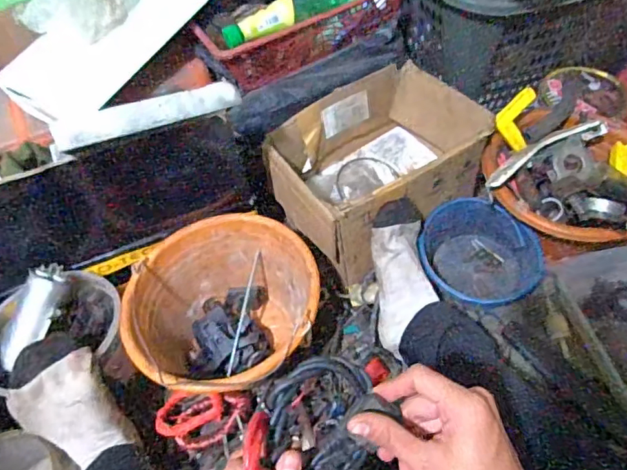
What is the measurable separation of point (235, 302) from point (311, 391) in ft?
1.448

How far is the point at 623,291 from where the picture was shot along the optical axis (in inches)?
30.80

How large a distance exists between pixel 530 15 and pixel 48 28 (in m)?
0.695

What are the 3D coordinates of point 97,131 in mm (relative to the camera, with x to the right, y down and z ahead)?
(-223, -108, 533)

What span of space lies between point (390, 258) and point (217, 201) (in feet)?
0.952

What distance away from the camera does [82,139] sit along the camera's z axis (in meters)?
0.528

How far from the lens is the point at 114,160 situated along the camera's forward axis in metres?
0.722

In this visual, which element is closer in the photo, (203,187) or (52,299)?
(52,299)

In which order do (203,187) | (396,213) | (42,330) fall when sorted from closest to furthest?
(42,330) < (396,213) < (203,187)

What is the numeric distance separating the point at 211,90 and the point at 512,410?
0.619 m

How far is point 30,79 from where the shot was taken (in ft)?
2.316

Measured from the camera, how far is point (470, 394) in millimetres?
330

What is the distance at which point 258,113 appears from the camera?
76.8 cm

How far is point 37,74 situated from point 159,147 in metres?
0.183

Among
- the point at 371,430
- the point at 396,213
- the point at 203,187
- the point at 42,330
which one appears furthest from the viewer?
the point at 203,187

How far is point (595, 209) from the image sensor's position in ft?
2.204

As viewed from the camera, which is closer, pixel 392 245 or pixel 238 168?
pixel 392 245

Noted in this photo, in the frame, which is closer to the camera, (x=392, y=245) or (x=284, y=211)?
(x=392, y=245)

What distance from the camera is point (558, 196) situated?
71.0 centimetres

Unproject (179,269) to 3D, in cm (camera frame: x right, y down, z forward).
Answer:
(-19.5, 5.1, 75.0)

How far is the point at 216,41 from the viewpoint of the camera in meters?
0.765

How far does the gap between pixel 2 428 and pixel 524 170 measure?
79.8cm

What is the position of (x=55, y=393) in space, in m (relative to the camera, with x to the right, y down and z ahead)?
(-0.288, 0.177, 0.581)
